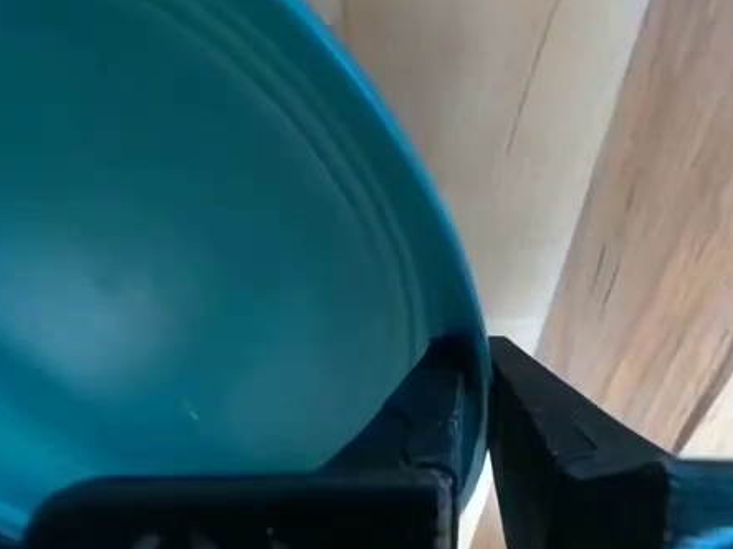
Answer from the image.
Which lies at a shorter distance from the camera: the point at (378, 76) or the point at (642, 381)?
point at (378, 76)
Judging from the image, how far is the point at (378, 76) from the point at (728, 114)? Give it in metres. A rough figure will do. Just the number.
0.06
So how far is the point at (712, 171) from the point at (23, 429)? Give it in metres. A rough figure will do. Just the number.
0.19
How far away does the point at (589, 83) sit from the point where this was shot? Give it in metres. A rough figure will do. Just the number.
0.09
Report the point-to-point distance between the point at (589, 83) and the point at (700, 71). Give it in metres. A rough figure will do. Just the number.
0.02
